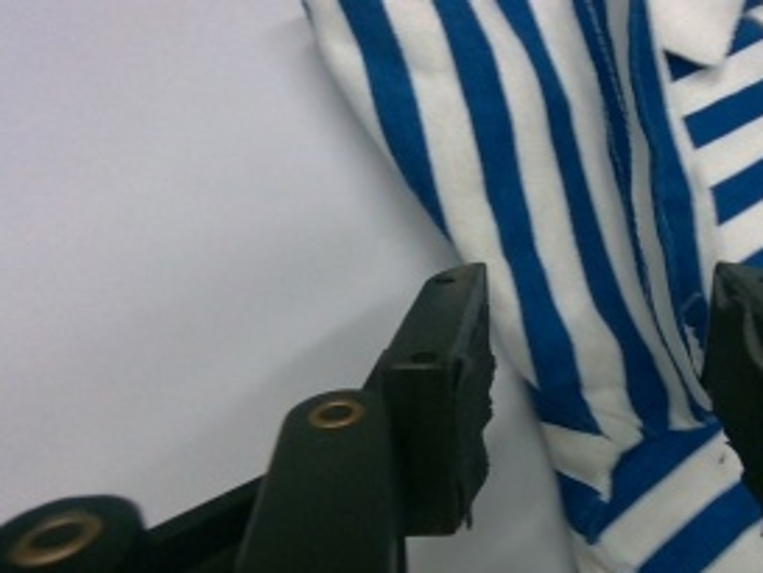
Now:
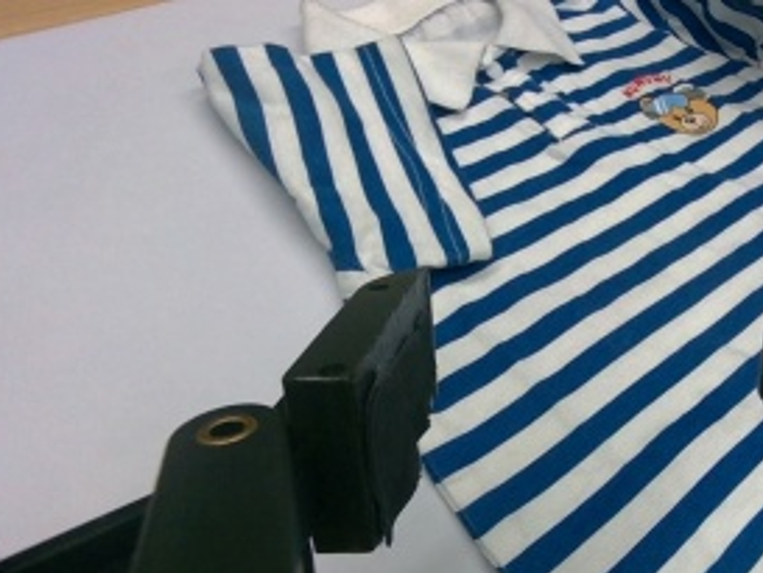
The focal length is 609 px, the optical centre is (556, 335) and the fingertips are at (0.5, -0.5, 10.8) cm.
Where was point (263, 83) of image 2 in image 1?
[414, 34]
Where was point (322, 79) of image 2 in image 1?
[511, 26]
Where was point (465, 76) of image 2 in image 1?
[725, 2]
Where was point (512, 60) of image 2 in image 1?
out of view
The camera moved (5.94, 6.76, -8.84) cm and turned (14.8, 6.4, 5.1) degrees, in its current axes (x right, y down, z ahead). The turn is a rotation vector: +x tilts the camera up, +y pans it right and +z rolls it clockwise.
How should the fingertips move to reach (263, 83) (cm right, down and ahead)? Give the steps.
In image 1: (414, 34)
Lens distortion: small
Corrected for the turn = (414, 34) rotated by (-14.8, -6.4, -5.1) degrees = (337, 220)
Shift in y = 220 - 83 = 137 px
Pixels from centre = 220 - 335 = -115 px
Depth = (focal length · move down - pixels from centre · move ahead) / shift = (609 · 6.76 - (-115) · (-8.84)) / 137 = (4116.84 - 1016.6) / 137 = 3100.24 / 137 = 22.6 cm
Right of the camera ≈ -11.0 cm
Down from the camera ≈ -9.5 cm
From the fingertips = (right, down, depth) - fingertips = (-11.0, -9.5, 22.6) - (0.5, -0.5, 10.8) = (-11.5, -9.0, 11.8) cm
Between the fingers? no
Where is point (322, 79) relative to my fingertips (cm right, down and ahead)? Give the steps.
In image 1: (511, 26)
Lens distortion: small
Corrected for the turn = (511, 26) rotated by (-14.8, -6.4, -5.1) degrees = (430, 209)
Shift in y = 209 - 79 = 130 px
Pixels from centre = 209 - 335 = -126 px
Depth = (focal length · move down - pixels from centre · move ahead) / shift = (609 · 6.76 - (-126) · (-8.84)) / 130 = (4116.84 - 1113.84) / 130 = 3003 / 130 = 23.1 cm
Right of the camera ≈ -9.0 cm
Down from the camera ≈ -9.9 cm
From the fingertips = (right, down, depth) - fingertips = (-9.0, -9.9, 23.1) - (0.5, -0.5, 10.8) = (-9.5, -9.4, 12.3) cm
Between the fingers? no
